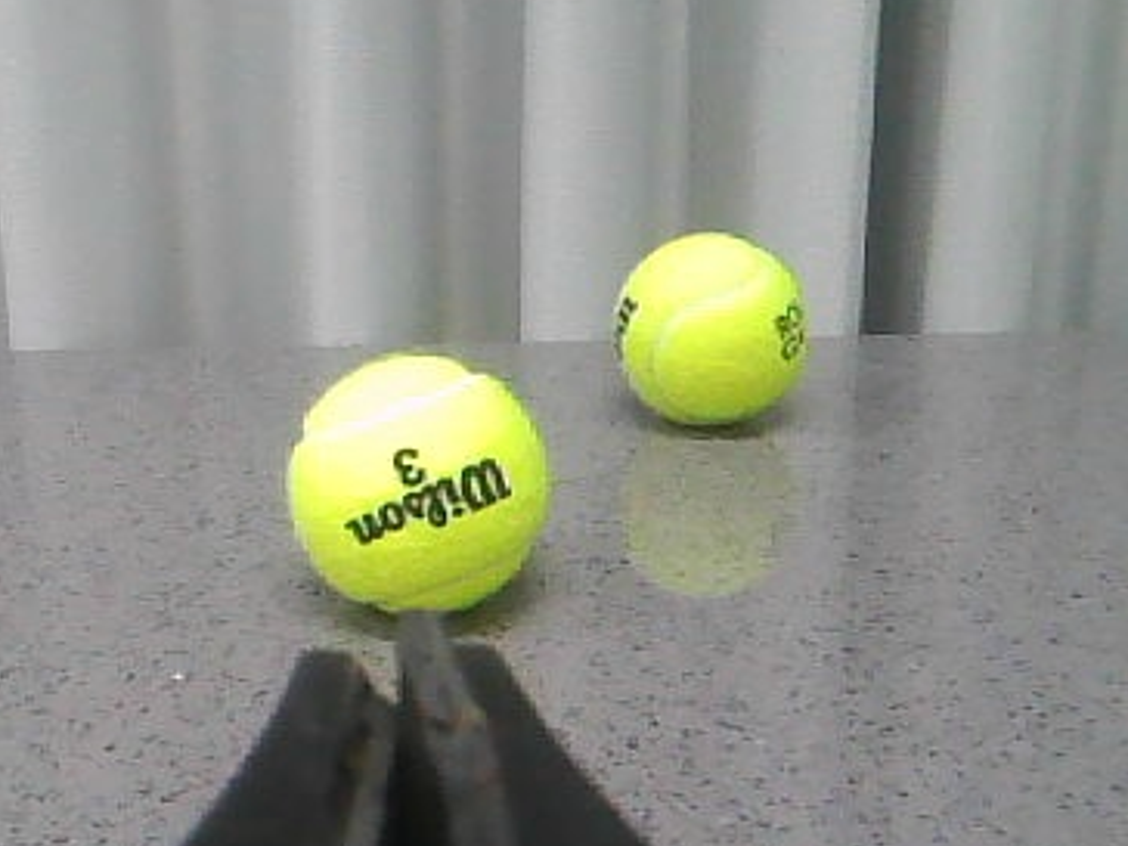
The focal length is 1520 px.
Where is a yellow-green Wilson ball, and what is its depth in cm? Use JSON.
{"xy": [416, 481], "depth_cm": 37.2}
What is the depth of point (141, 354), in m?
0.677
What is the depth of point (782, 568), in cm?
42.6
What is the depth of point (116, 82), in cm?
66.6
